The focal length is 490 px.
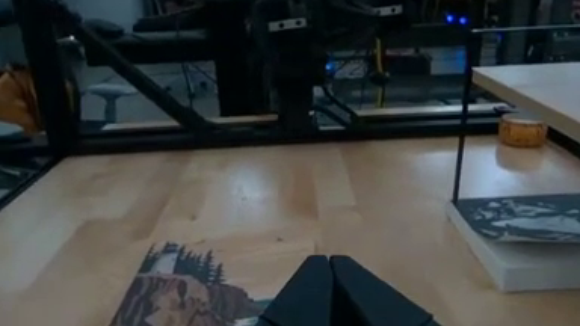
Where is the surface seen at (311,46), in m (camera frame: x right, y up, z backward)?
(0.024, 0.132, -0.566)

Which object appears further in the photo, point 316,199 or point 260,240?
point 316,199

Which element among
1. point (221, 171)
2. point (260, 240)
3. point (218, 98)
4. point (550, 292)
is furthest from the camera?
point (218, 98)

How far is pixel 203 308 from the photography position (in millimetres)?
361

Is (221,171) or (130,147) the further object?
(130,147)

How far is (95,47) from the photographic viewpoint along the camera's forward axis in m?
0.717

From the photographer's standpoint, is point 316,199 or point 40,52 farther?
point 40,52

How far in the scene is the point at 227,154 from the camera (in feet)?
2.370

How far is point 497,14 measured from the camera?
8.499 feet

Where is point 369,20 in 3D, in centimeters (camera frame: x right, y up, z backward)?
(8.0, 14.5, -51.2)

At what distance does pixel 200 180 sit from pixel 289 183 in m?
0.116

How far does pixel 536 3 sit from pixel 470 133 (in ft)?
6.795

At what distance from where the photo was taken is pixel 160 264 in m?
0.428

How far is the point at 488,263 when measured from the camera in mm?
402

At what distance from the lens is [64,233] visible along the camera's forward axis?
0.508 metres

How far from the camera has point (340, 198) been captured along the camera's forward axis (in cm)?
55.7

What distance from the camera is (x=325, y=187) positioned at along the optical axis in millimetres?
588

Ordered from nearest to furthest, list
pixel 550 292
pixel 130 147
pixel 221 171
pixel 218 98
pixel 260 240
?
pixel 550 292 < pixel 260 240 < pixel 221 171 < pixel 130 147 < pixel 218 98

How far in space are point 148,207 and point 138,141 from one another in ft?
0.758

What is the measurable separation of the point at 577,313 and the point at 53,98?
2.318 feet

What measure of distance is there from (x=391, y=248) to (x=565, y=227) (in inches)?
5.87

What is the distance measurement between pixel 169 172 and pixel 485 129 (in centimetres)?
47.0

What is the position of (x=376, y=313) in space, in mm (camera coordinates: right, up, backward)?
(13, -23, -75)
